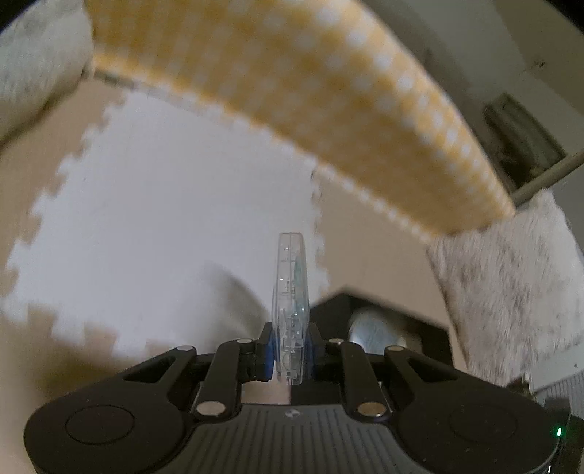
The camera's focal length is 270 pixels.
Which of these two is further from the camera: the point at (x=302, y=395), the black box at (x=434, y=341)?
the black box at (x=434, y=341)
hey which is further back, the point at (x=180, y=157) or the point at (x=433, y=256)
the point at (x=433, y=256)
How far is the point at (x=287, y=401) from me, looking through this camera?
19.9 centimeters
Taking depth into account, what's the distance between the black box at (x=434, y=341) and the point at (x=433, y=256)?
27.4 centimeters
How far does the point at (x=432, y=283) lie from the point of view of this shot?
46.5 centimeters
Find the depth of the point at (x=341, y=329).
18.7 centimeters
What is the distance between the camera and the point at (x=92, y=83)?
20.8 centimeters
